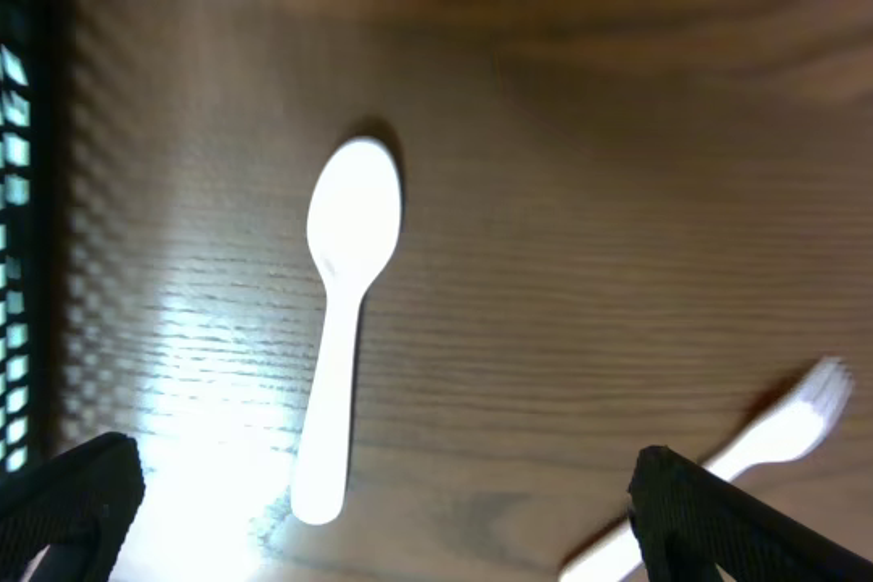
Lining up the fingers on the white spoon at [356, 201] means moving them 10 mm left and 21 mm up.
Looking down the gripper's axis, the fingertips are behind the fork by 112 mm.
The side-to-side move that centers the gripper on the fork is 180 mm right.
